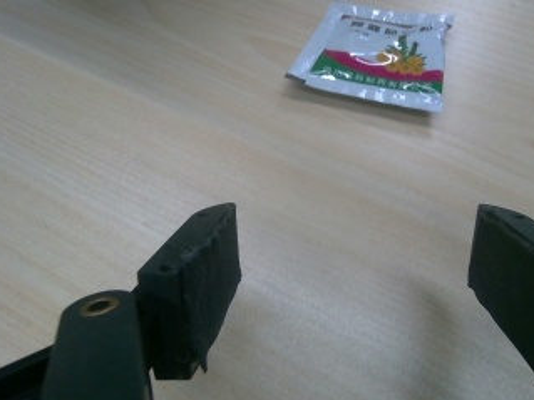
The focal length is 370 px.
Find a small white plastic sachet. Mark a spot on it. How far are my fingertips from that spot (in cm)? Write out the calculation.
Where the fingertips would meet: at (349, 221), depth ≈ 11.2 cm
Small white plastic sachet: at (372, 57), depth ≈ 17.0 cm
Forward = object depth - fingertip depth = 17.0 - 11.2 = 5.8 cm
Right of the fingertips ≈ 1.5 cm
Down from the fingertips ≈ -7.3 cm
Straight-line distance = √(forward² + right² + down²) = √(5.8² + 1.5² + (-7.3)²) = 9.4 cm
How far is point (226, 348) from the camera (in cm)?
10.6
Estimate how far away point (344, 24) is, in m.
0.192
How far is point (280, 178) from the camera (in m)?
0.140
